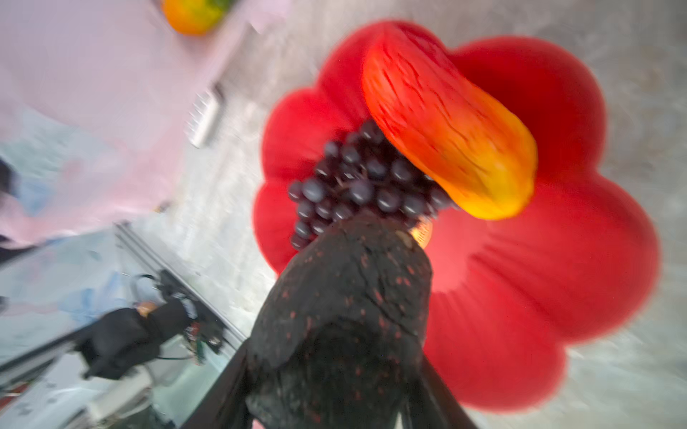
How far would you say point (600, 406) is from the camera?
0.551 feet

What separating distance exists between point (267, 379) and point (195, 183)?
1.197 feet

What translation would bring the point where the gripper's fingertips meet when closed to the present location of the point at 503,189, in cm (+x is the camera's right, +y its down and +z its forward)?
(9.3, -6.3, 2.9)

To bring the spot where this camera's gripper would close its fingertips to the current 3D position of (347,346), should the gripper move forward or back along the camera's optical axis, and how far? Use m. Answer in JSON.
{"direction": "back", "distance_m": 0.028}

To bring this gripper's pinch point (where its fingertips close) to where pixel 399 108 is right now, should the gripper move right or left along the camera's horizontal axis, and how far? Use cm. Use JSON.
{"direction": "right", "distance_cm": 4.0}

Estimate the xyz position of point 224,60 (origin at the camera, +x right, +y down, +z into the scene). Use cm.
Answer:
(-11.6, -16.8, 27.9)

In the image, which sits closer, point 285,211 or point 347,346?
point 347,346

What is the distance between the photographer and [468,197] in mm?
138

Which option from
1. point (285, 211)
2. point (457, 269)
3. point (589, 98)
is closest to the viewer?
point (589, 98)

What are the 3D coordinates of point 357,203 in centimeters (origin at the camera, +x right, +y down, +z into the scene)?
(2.4, -0.8, 17.5)

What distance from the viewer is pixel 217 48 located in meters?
0.279

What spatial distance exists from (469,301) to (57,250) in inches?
30.15

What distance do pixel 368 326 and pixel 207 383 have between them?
0.586m

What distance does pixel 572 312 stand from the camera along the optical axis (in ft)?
0.425

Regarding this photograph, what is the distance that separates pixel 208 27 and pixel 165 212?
308mm

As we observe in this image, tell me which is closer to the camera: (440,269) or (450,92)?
(450,92)

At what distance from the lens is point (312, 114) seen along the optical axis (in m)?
0.194

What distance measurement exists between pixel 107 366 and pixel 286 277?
1.412 ft

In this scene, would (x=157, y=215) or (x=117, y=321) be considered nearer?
(x=117, y=321)

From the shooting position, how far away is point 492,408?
0.509 feet

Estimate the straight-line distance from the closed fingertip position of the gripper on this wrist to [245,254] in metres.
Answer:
0.273

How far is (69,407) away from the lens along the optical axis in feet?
1.081

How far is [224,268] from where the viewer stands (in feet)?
1.243

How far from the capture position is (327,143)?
0.643 ft

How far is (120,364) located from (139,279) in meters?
0.285

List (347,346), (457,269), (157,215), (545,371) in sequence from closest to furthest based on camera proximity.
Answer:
(347,346)
(545,371)
(457,269)
(157,215)

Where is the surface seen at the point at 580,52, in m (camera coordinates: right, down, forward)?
(0.144, -0.086, 0.136)
